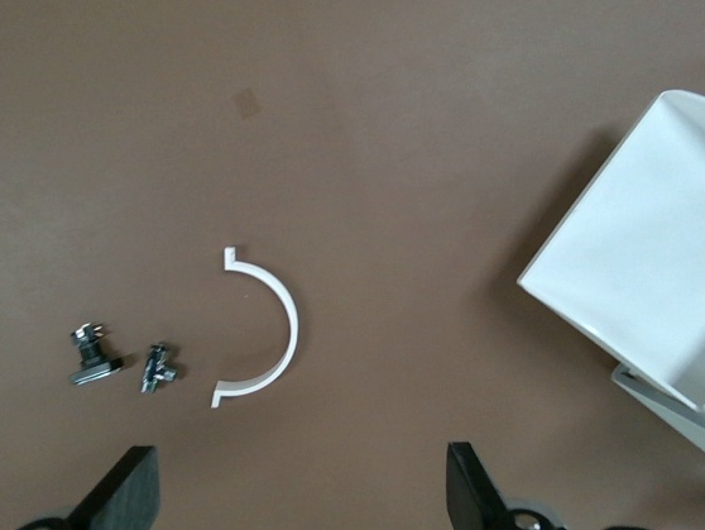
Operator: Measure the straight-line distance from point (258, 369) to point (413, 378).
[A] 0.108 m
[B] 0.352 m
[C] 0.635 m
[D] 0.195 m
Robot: D
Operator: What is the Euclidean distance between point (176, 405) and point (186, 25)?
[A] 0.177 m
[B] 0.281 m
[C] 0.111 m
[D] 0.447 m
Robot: D
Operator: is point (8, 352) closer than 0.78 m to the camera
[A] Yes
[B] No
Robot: A
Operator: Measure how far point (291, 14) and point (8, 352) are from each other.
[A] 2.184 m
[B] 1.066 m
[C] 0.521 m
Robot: C
